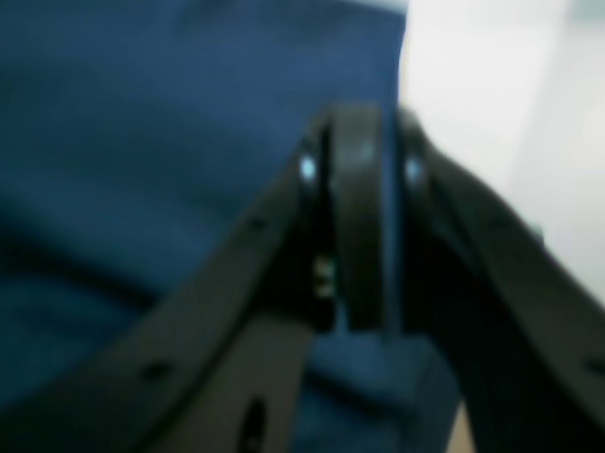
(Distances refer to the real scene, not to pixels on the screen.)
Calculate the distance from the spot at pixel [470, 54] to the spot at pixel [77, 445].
0.233 meters

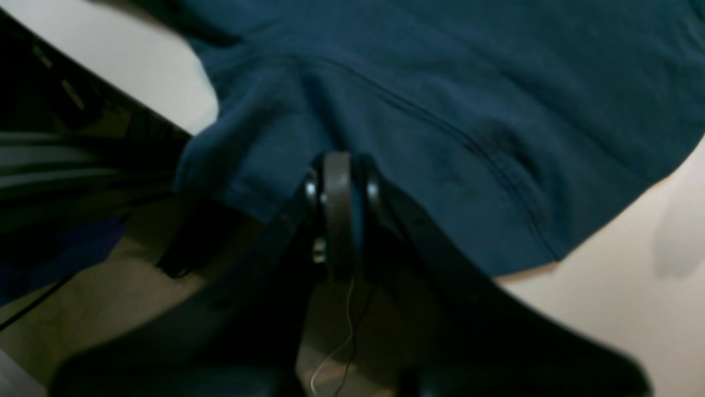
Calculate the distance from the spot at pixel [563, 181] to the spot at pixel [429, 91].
0.104 meters

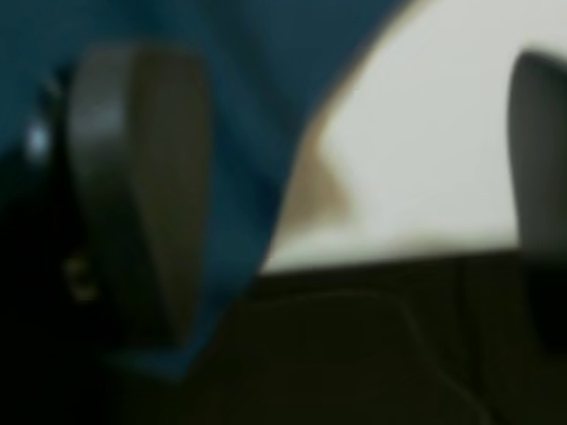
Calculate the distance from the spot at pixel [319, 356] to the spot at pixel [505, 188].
0.824 meters

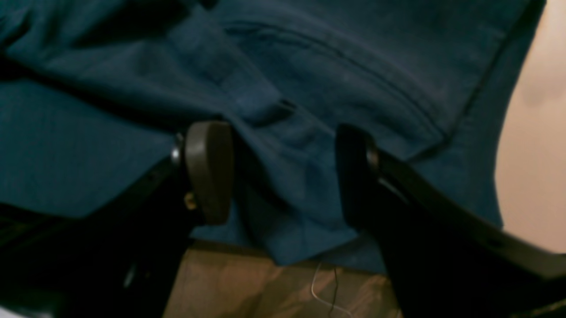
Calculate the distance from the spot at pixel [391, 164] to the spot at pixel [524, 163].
0.130 meters

